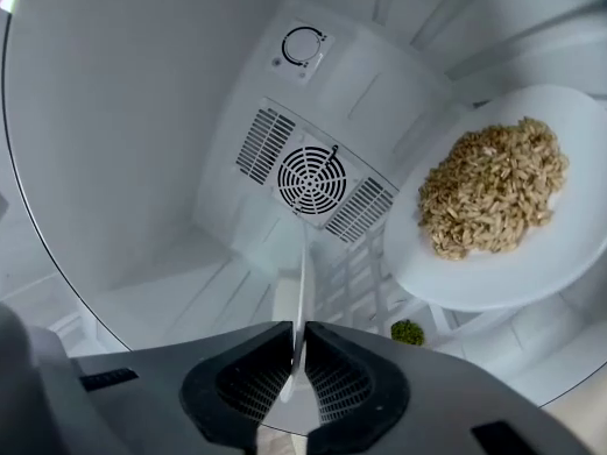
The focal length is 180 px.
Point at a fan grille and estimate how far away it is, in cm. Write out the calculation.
Location: (311, 178)
Edges: (277, 180), (345, 180)
Size in the image = 345 - 277 = 68 px
Actual size ≈ 8.0 cm
Distance from the camera = focal length · actual size / size in the image = 180 · 8.0 / 68 = 21.2 cm
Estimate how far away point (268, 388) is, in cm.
7.6
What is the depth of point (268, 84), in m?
0.157
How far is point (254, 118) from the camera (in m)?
0.181
